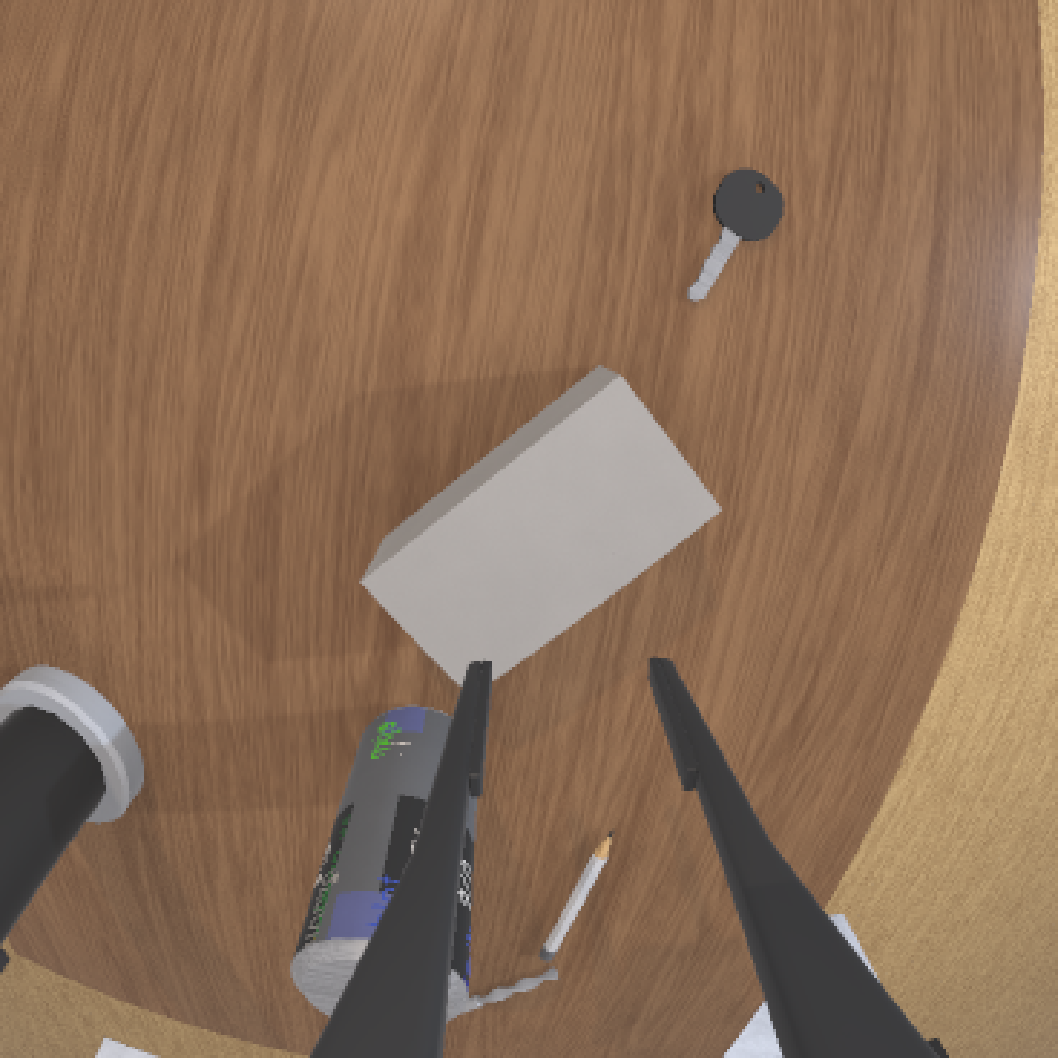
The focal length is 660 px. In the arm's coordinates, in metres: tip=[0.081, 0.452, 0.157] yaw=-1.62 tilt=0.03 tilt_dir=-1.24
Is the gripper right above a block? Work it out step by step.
Block: at (539, 530)
Spot straight below the gripper: (552, 572)
Error right in the picture ≈ -0.005 m
Error up in the picture ≈ 0.015 m
Picture right, in the arm's axes = (cos(yaw), sin(yaw)) = (cos(-1.62), sin(-1.62)) = (-0.049, -0.999)
Picture up, in the arm's axes = (-sin(yaw), cos(yaw)) = (0.999, -0.049)
Move = error right · picture right + error up · picture up = -0.005 · (-0.049, -0.999) + 0.015 · (0.999, -0.049) = (0.015, 0.004) m
Goal = tip + move = (0.081, 0.452) + (0.015, 0.004) = (0.096, 0.456) m
Length of the move = √(0.015² + 0.004²) = 0.016 m
Lined up (within 0.02 m)? 0.016 < 0.02, so yes
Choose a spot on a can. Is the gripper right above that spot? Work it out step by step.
Can: at (380, 855)
Spot straight below the gripper: (552, 572)
Error right in the picture ≈ -0.056 m
Error up in the picture ≈ -0.079 m
Picture right, in the arm's axes = (cos(yaw), sin(yaw)) = (cos(-1.62), sin(-1.62)) = (-0.049, -0.999)
Picture up, in the arm's axes = (-sin(yaw), cos(yaw)) = (0.999, -0.049)
Move = error right · picture right + error up · picture up = -0.056 · (-0.049, -0.999) + (-0.079) · (0.999, -0.049) = (-0.076, 0.060) m
Goal = tip + move = (0.081, 0.452) + (-0.076, 0.060) = (0.005, 0.512) m
Length of the move = √((-0.076)² + 0.060²) = 0.097 m
Lined up (within 0.02 m)? 0.097 ≥ 0.02, so no
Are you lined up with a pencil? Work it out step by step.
Pencil: at (576, 898)
Spot straight below the gripper: (552, 572)
Error right in the picture ≈ 0.016 m
Error up in the picture ≈ -0.203 m
Picture right, in the arm's axes = (cos(yaw), sin(yaw)) = (cos(-1.62), sin(-1.62)) = (-0.049, -0.999)
Picture up, in the arm's axes = (-sin(yaw), cos(yaw)) = (0.999, -0.049)
Move = error right · picture right + error up · picture up = 0.016 · (-0.049, -0.999) + (-0.203) · (0.999, -0.049) = (-0.204, -0.006) m
Goal = tip + move = (0.081, 0.452) + (-0.204, -0.006) = (-0.123, 0.446) m
Length of the move = √((-0.204)² + (-0.006)²) = 0.204 m
Lined up (within 0.02 m)? 0.204 ≥ 0.02, so no
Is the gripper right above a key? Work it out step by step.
Key: at (740, 219)
Spot straight below the gripper: (552, 572)
Error right in the picture ≈ 0.074 m
Error up in the picture ≈ 0.120 m
Picture right, in the arm's axes = (cos(yaw), sin(yaw)) = (cos(-1.62), sin(-1.62)) = (-0.049, -0.999)
Picture up, in the arm's axes = (-sin(yaw), cos(yaw)) = (0.999, -0.049)
Move = error right · picture right + error up · picture up = 0.074 · (-0.049, -0.999) + 0.120 · (0.999, -0.049) = (0.116, -0.080) m
Goal = tip + move = (0.081, 0.452) + (0.116, -0.080) = (0.197, 0.372) m
Length of the move = √(0.116² + (-0.080)²) = 0.141 m
Lined up (within 0.02 m)? 0.141 ≥ 0.02, so no
